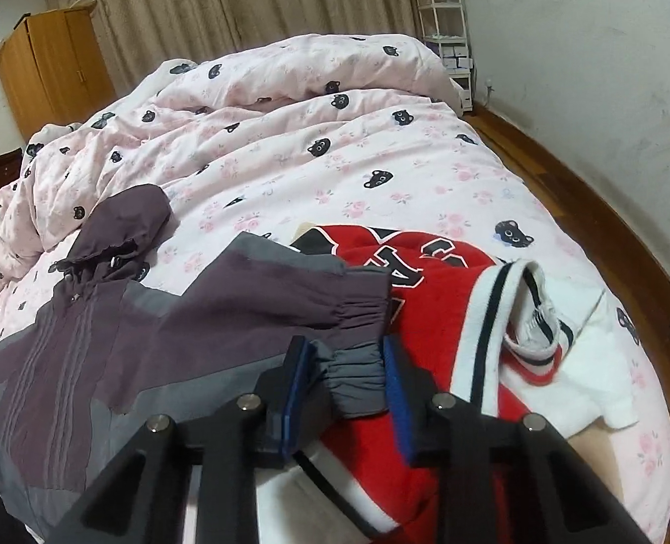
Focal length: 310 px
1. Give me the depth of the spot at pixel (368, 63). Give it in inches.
16.0
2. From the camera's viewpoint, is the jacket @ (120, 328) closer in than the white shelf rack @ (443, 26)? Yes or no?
yes
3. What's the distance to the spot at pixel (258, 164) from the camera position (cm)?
38.3
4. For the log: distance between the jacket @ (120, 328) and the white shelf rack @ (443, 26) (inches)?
81.0
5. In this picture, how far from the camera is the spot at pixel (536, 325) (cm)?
12.3
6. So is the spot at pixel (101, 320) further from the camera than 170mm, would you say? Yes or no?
yes
